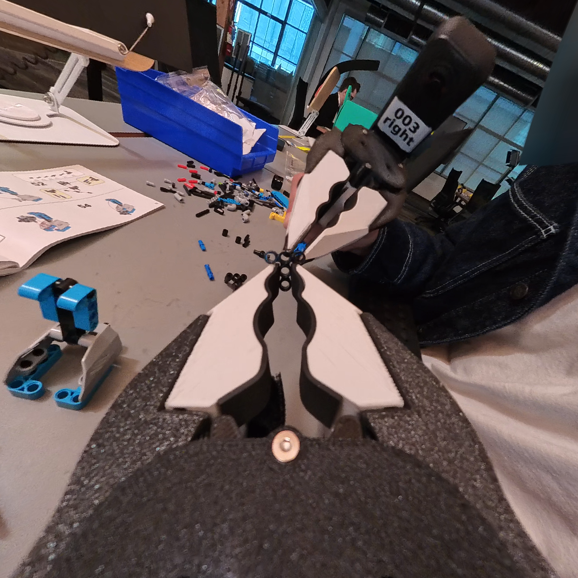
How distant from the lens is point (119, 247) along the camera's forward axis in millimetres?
252

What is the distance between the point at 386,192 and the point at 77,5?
44.0 centimetres

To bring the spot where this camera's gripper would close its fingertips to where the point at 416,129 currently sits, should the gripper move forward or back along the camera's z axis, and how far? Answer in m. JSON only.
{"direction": "forward", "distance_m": 0.046}

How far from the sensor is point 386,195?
202 mm

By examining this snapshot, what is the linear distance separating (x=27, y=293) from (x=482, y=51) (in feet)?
0.928

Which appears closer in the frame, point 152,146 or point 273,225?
point 273,225

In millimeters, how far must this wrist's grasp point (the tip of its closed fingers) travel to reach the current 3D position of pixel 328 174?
83

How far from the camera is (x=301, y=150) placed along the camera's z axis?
116.5 centimetres

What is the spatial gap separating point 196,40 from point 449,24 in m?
1.582

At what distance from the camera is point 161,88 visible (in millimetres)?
454

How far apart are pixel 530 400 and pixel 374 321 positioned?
201mm

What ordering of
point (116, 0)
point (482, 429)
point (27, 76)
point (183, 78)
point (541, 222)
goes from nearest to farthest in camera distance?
point (482, 429) → point (541, 222) → point (116, 0) → point (183, 78) → point (27, 76)

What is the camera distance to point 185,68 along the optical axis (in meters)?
0.439

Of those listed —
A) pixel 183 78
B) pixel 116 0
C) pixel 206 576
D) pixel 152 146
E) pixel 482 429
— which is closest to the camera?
pixel 206 576

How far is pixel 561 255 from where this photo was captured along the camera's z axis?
20.5 cm

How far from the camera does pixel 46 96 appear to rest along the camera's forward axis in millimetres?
394

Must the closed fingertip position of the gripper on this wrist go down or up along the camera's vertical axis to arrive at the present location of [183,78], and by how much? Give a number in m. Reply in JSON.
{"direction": "up", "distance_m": 0.450}

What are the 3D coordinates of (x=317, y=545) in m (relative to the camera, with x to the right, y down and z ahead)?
(0.005, 0.041, 0.039)

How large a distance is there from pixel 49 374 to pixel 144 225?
0.195 metres

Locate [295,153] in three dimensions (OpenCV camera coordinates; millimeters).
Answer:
(29, -588, 1051)

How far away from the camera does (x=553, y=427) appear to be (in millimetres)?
171

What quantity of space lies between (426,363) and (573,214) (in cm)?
19.6

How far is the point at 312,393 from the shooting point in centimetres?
7.3

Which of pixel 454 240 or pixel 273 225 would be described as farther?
pixel 273 225

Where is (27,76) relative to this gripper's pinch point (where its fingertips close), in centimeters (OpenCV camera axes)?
(-227.5, -184.1, 196.0)

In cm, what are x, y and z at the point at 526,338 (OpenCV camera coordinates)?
(22.1, 4.6, 22.6)

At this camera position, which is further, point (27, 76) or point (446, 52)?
point (27, 76)
